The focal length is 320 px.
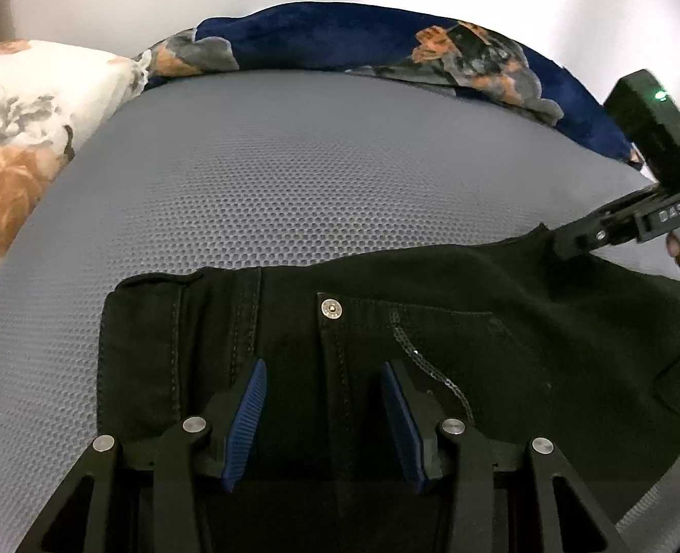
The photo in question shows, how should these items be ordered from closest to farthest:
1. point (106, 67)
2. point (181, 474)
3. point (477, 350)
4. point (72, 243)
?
point (181, 474), point (477, 350), point (72, 243), point (106, 67)

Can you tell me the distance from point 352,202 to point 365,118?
0.482 feet

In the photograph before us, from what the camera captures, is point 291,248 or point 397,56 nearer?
point 291,248

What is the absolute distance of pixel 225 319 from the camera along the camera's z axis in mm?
134

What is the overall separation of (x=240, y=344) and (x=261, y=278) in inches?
1.39

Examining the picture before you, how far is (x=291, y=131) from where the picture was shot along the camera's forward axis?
0.280 metres

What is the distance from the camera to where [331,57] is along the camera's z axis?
1.206 ft

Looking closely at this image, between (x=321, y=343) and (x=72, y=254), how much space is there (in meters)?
0.202

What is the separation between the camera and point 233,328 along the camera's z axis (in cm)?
13.2

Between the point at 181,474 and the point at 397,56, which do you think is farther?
the point at 397,56

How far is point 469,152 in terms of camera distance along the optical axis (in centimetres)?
30.1

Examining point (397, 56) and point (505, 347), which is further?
point (397, 56)

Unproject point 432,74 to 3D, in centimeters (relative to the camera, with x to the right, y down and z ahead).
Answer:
(14.2, -29.9, 38.5)

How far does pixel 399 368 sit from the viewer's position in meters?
0.111

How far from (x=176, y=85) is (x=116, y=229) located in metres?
0.298

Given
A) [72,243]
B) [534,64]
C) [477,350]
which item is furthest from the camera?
[534,64]

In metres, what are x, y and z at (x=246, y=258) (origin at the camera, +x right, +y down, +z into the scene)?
(-0.058, -0.011, 0.190)

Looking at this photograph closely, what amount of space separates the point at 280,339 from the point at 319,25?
0.419 meters

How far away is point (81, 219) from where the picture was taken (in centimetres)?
19.3

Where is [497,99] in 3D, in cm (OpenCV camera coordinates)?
(26.2, -28.8, 40.9)

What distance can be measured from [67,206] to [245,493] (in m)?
0.280

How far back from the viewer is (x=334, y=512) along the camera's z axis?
0.095m

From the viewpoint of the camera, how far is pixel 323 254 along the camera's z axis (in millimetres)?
196
